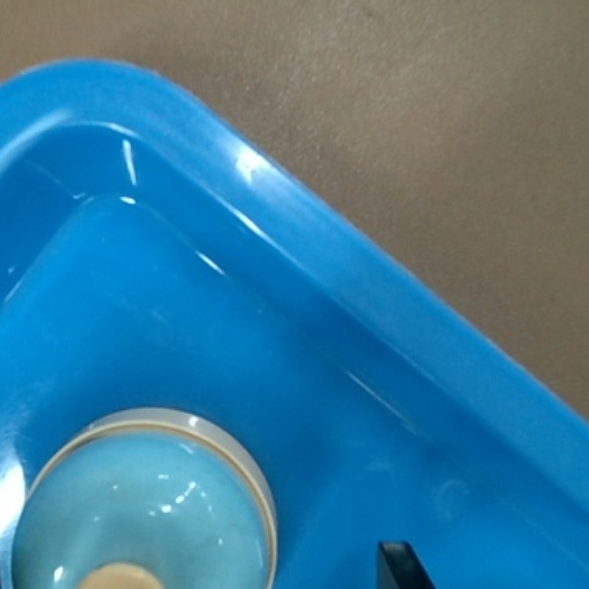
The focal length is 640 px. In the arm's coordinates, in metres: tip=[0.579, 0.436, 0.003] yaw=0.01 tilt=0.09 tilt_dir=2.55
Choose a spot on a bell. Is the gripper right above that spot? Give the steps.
Bell: at (143, 563)
Going straight down, the gripper lands at: (187, 556)
Offset right in the picture ~ -0.005 m
Offset up in the picture ~ 0.012 m
Picture right, in the arm's axes = (cos(yaw), sin(yaw)) = (cos(0.01), sin(0.01)) = (1.000, 0.010)
Picture up, in the arm's axes = (-sin(yaw), cos(yaw)) = (-0.010, 1.000)
Move = offset right * picture right + offset up * picture up = -0.005 * (1.000, 0.010) + 0.012 * (-0.010, 1.000) = (-0.005, 0.012) m
New position = tip + move = (0.579, 0.436) + (-0.005, 0.012) = (0.574, 0.448) m
Length of the move = sqrt((-0.005)**2 + 0.012**2) = 0.013 m
Lined up (within 0.02 m)? 0.013 < 0.02, so yes
